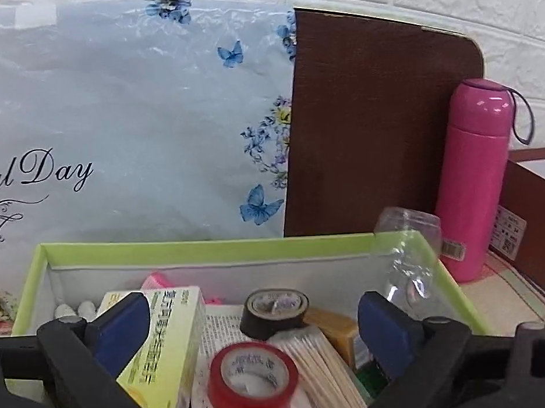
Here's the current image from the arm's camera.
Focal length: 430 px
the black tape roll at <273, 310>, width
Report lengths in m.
around 0.038 meters
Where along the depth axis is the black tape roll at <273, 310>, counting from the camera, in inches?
around 10.3 inches
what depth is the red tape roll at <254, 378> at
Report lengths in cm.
around 20.8 centimeters
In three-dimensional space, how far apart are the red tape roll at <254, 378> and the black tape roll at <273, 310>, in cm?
around 6.0 centimeters
